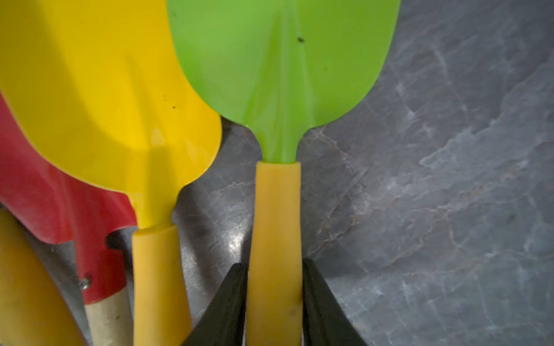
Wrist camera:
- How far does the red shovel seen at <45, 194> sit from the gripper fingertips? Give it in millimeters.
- around 129 millimeters
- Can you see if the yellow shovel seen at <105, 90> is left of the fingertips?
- yes
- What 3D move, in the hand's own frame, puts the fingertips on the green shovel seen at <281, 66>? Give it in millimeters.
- right 2 millimeters, up 87 millimeters, forward 14 millimeters
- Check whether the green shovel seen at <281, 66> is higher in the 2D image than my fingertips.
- yes
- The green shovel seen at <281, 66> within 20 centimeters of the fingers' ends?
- yes
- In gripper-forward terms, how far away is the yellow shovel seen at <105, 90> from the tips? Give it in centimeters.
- around 2.1 centimeters
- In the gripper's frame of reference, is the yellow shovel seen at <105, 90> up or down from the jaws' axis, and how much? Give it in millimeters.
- up 79 millimeters
